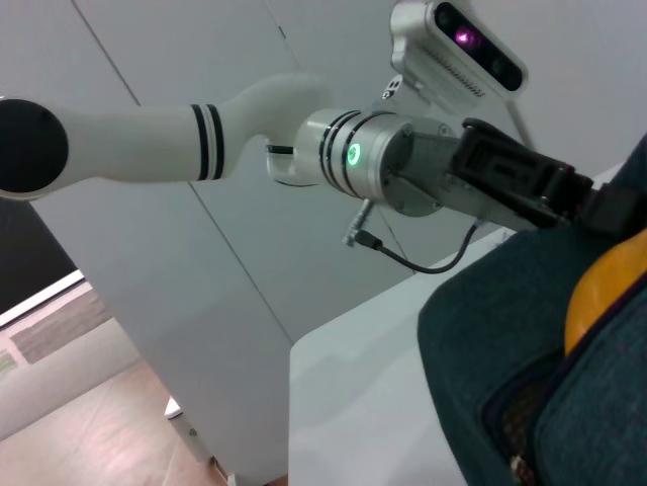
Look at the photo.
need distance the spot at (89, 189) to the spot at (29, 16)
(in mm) Around 364 millimetres, point to point.
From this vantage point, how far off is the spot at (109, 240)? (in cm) About 141.9 centimetres from the camera.
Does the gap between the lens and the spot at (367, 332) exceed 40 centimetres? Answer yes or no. Yes.
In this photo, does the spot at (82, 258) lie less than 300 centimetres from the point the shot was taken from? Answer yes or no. Yes.
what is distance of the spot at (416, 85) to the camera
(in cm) About 41.5 centimetres.
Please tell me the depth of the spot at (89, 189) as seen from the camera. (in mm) Its depth is about 1363 millimetres.
